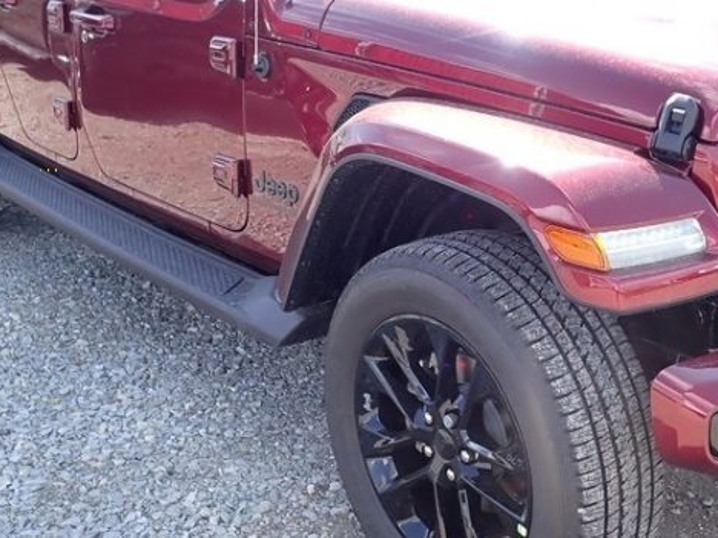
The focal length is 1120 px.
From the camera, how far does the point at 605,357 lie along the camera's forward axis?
7.67 ft

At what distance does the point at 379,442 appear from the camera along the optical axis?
2858 millimetres

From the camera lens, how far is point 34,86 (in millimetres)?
4503

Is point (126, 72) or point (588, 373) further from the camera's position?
point (126, 72)

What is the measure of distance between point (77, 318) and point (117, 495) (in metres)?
1.40

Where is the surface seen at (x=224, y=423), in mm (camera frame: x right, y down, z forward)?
(-429, 499, 3759)

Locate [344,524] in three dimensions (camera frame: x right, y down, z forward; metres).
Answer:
(-0.04, 0.71, 3.20)

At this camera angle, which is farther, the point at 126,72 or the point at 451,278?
the point at 126,72

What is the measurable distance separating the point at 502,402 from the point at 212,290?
124 centimetres

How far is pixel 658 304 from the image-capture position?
2187mm

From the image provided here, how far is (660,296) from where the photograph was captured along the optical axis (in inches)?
86.1

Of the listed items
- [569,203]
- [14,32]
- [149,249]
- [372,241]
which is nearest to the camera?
[569,203]

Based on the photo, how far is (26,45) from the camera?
14.7 ft

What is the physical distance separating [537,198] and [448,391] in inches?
23.6

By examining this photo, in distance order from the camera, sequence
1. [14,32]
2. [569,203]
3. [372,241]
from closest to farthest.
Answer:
[569,203] < [372,241] < [14,32]

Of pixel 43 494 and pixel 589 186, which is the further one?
pixel 43 494

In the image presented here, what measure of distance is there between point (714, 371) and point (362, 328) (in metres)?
0.89

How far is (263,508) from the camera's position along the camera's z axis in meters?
3.28

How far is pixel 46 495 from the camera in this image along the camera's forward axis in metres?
3.38

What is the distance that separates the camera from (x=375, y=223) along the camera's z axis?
3000 millimetres

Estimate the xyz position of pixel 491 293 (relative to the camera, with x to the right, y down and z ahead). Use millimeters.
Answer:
(284, 52, 2399)

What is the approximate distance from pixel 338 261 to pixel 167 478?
0.90m

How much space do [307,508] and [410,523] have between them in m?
0.51
